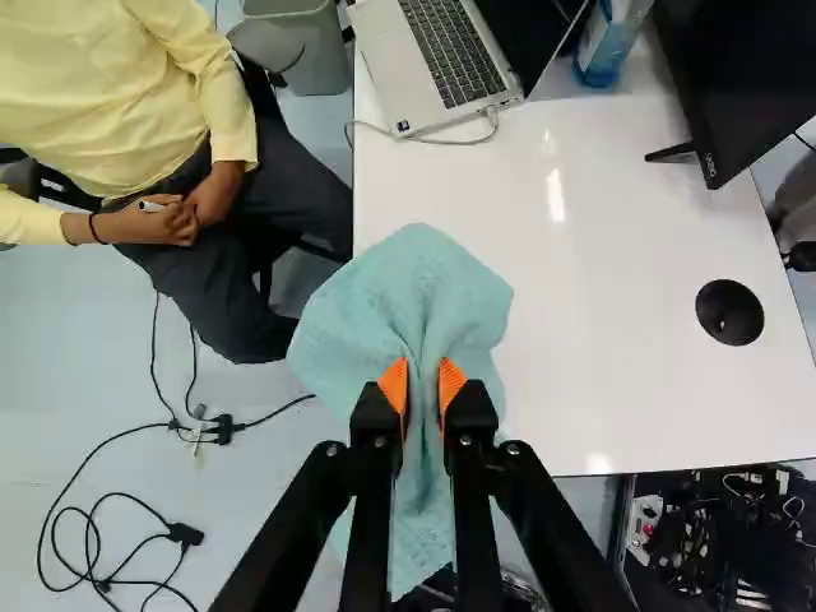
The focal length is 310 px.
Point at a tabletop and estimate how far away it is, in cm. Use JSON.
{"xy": [612, 370], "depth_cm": 38.0}
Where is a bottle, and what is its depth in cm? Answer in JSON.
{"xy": [606, 49], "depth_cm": 43.6}
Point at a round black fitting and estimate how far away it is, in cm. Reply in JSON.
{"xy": [729, 313], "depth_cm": 38.9}
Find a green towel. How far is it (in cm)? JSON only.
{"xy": [427, 287], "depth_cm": 19.4}
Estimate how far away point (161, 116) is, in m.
0.579
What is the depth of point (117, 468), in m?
1.163
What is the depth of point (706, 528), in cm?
82.2
